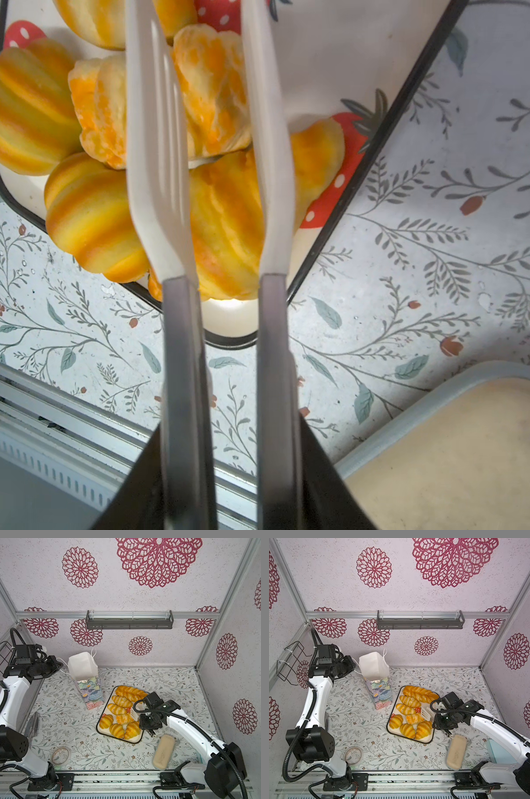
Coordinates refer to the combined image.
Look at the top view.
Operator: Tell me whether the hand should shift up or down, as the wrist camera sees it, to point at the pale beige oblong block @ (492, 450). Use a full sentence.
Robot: Per the wrist feed, pointing the jaws at the pale beige oblong block @ (492, 450) needs a move down.
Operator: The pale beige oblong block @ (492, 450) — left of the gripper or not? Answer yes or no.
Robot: No
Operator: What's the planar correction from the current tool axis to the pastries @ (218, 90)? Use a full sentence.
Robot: Pointing the fingers straight at the pastries @ (218, 90) calls for a shift of 0.9 centimetres left and 9.2 centimetres up.
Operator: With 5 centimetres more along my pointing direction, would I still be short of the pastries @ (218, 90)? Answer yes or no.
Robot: Yes
